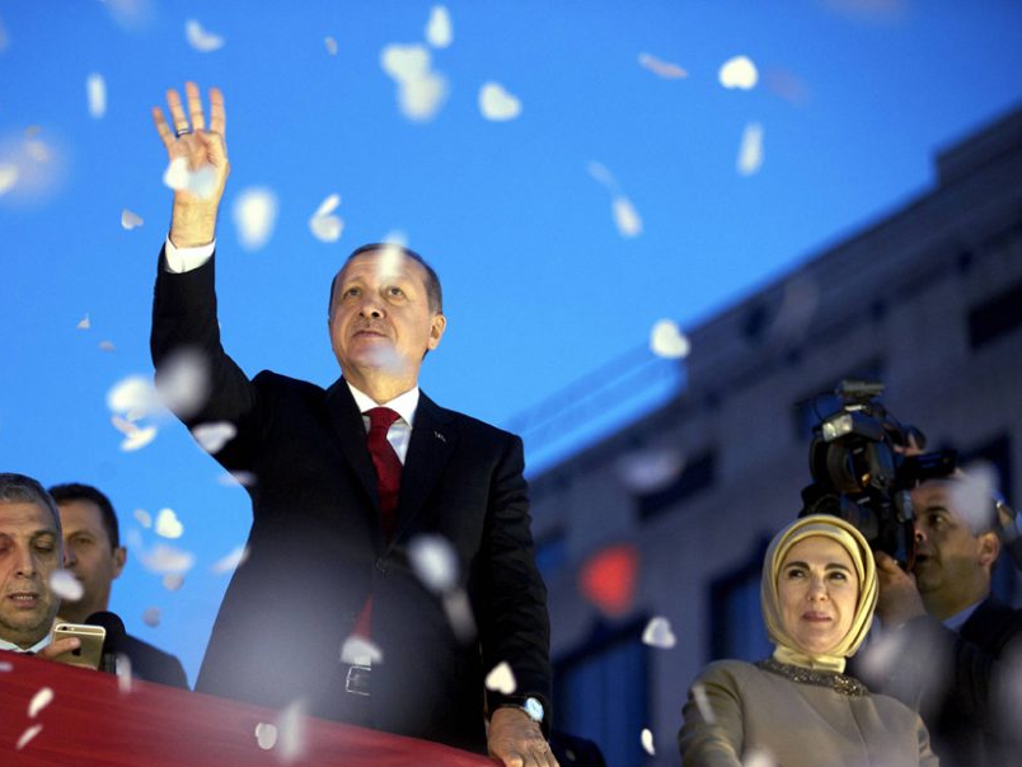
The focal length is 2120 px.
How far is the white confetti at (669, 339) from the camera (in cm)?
645.3
